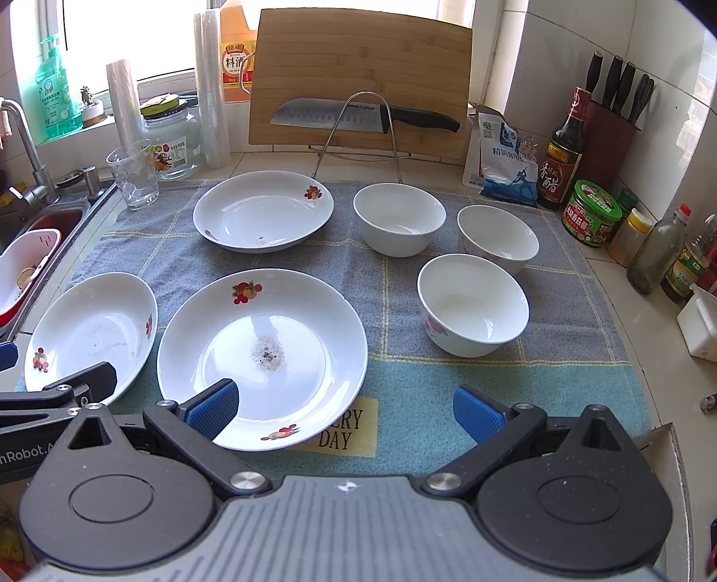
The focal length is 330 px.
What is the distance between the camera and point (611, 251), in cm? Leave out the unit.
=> 46.1
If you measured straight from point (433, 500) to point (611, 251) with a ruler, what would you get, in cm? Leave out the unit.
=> 63.5
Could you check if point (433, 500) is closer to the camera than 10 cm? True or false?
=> true
